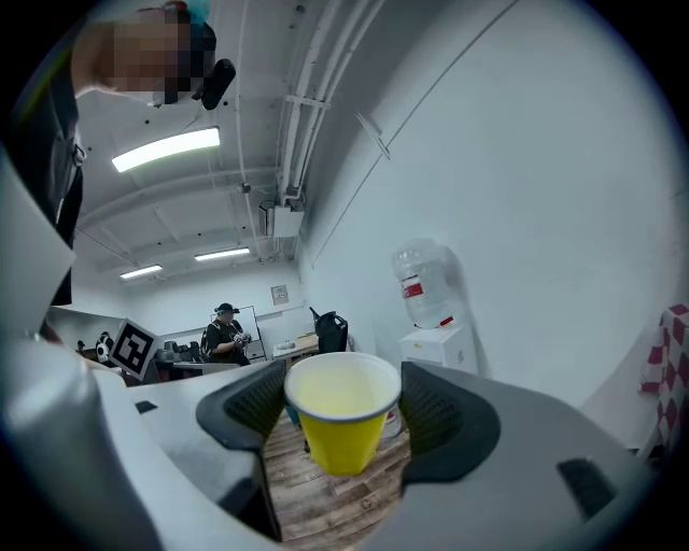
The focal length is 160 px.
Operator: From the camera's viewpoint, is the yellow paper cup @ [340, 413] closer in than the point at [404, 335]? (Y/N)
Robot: Y.
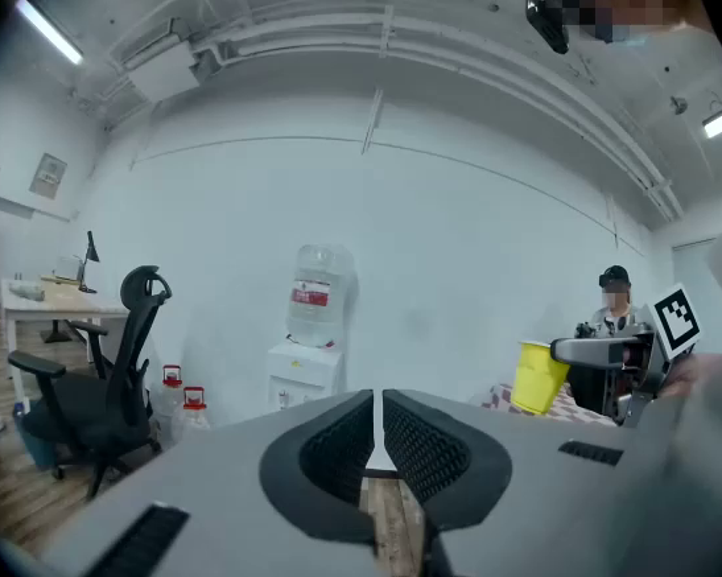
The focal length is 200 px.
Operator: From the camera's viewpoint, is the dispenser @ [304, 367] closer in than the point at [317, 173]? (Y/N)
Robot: Y.
